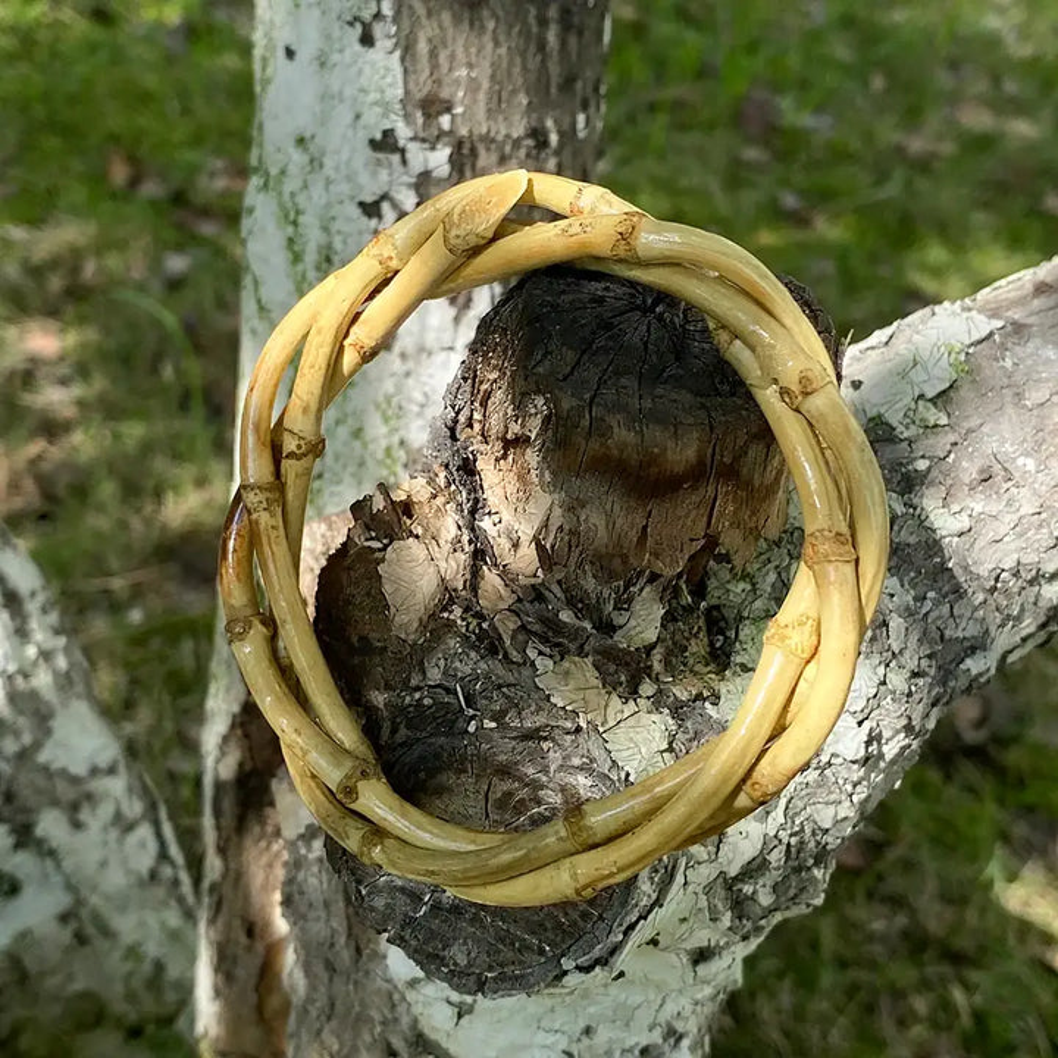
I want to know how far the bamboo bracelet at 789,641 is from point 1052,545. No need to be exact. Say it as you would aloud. Ten centimetres.
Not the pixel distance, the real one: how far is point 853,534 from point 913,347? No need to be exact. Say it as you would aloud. Ten centimetres.
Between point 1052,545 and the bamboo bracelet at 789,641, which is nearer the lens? The bamboo bracelet at 789,641.
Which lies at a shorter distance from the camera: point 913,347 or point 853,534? Point 853,534.
